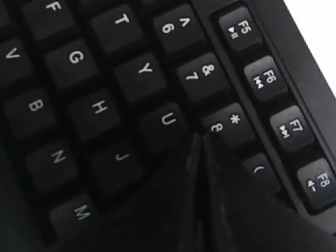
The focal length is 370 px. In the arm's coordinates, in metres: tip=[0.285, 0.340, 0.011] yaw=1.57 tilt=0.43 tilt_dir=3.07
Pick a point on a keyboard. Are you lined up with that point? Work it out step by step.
Keyboard: pixel (72, 59)
Spot straight below the gripper: (200, 175)
Offset right in the picture: about -0.045 m
Offset up in the picture: about 0.038 m
Picture right, in the arm's axes = (cos(yaw), sin(yaw)) = (cos(1.57), sin(1.57)) = (0.001, 1.000)
Picture up, in the arm's axes = (-sin(yaw), cos(yaw)) = (-1.000, 0.001)
Move = offset right * picture right + offset up * picture up = -0.045 * (0.001, 1.000) + 0.038 * (-1.000, 0.001) = (-0.038, -0.045) m
Target = tip + move = (0.285, 0.340) + (-0.038, -0.045) = (0.247, 0.295) m
Distance to move = sqrt((-0.038)^2 + (-0.045)^2) = 0.059 m
Lined up (within 0.02 m)? 0.059 >= 0.02, so no
